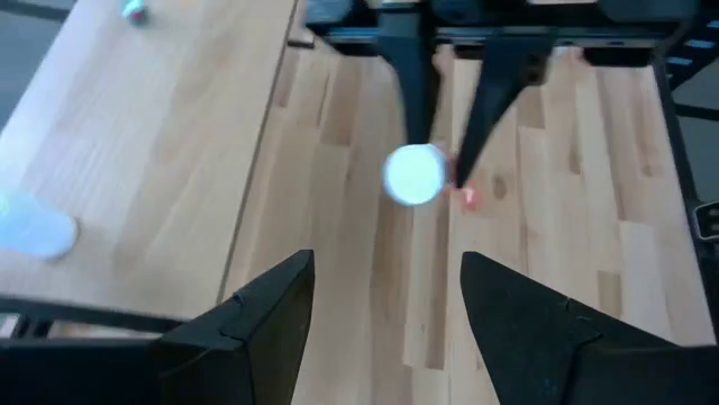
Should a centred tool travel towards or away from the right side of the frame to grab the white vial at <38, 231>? away from
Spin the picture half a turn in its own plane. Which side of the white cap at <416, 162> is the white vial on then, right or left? right
